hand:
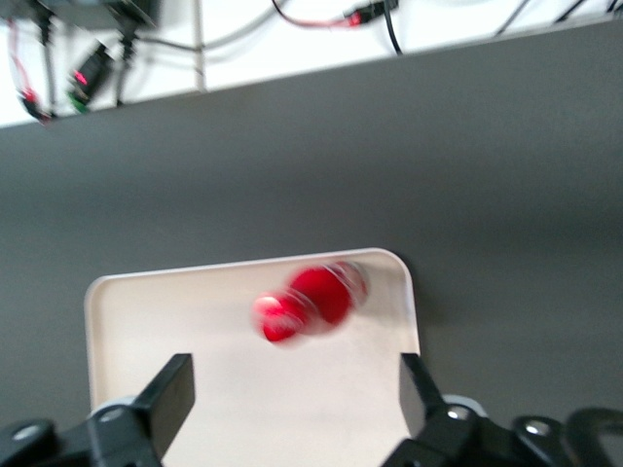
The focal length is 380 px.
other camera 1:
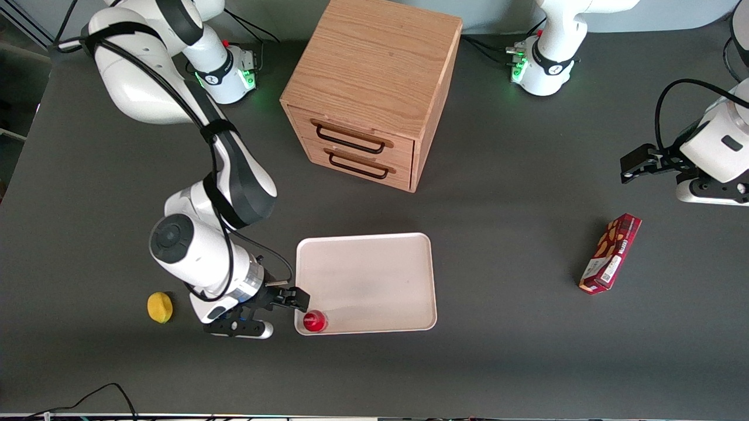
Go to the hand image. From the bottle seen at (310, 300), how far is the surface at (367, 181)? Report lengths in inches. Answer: roughly 6.2 inches
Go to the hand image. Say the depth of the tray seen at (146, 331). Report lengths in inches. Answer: roughly 16.7 inches
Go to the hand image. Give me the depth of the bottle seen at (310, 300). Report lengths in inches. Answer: roughly 10.6 inches
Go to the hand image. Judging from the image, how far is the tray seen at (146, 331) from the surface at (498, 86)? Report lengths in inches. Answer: roughly 17.7 inches
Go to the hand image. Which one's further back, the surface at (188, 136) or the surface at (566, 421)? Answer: the surface at (188, 136)
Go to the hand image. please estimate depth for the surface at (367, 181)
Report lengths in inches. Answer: roughly 14.8 inches
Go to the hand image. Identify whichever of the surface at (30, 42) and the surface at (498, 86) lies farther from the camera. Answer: the surface at (30, 42)
